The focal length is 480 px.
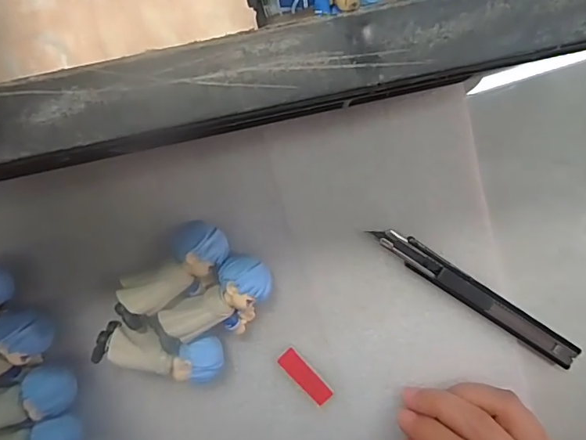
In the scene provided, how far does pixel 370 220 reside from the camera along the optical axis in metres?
0.259

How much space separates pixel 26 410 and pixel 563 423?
0.994 feet

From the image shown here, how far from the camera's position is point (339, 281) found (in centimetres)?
26.8

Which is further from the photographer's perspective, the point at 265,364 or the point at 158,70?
the point at 265,364

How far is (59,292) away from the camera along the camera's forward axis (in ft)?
0.891

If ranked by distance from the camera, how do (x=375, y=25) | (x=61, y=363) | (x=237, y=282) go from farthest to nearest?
(x=61, y=363)
(x=237, y=282)
(x=375, y=25)

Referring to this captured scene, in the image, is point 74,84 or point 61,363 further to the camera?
point 61,363

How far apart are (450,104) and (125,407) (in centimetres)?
24.7

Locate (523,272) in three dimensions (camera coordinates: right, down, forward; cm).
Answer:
(13.4, 3.0, 26.7)

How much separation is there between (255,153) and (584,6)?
167mm

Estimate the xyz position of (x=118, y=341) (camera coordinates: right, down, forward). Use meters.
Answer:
(-0.086, 0.060, 0.244)

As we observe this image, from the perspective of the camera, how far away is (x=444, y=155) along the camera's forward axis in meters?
0.254

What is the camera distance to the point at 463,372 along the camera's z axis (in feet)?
0.901

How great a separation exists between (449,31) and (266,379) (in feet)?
0.707

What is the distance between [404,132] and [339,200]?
0.166ft

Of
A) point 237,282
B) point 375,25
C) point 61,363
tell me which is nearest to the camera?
point 375,25

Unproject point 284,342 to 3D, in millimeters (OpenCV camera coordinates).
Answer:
(-5, 70, 274)

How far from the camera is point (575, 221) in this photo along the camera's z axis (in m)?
0.263

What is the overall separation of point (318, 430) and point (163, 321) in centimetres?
11.4

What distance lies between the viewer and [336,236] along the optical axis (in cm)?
26.3

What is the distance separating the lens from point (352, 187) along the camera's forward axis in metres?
0.257

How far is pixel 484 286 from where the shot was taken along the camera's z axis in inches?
10.17

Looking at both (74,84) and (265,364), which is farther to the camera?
(265,364)
